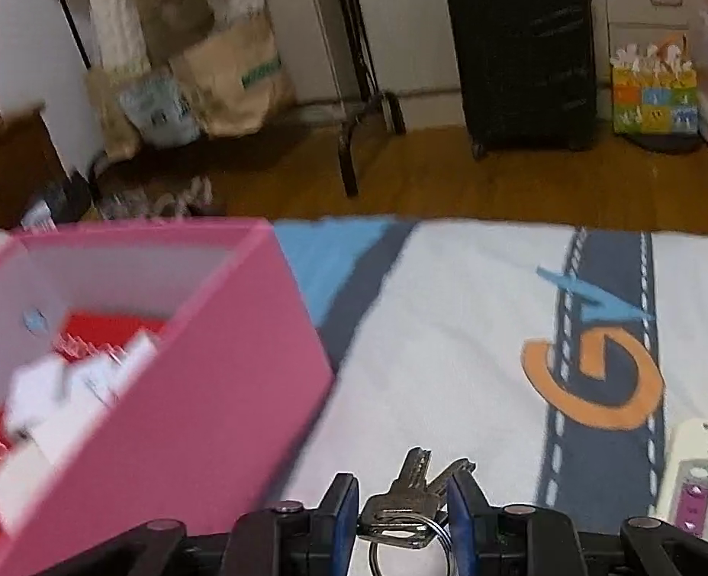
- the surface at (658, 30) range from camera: 51.3 inches
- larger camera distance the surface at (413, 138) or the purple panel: The surface at (413, 138)
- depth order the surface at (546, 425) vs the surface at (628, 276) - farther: The surface at (628, 276)
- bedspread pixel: (455, 364)
